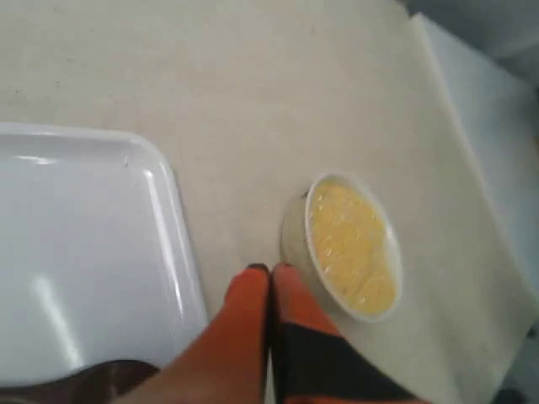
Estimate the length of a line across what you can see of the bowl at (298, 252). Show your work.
Actual span ≈ 12.4 cm
Edge pixels: (302, 194), (395, 308)
Span in pixels = √((395 - 302)² + (308 - 194)²) = 147 px
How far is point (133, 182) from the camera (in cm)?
27.0
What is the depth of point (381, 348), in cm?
39.4
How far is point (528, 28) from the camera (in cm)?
119.6
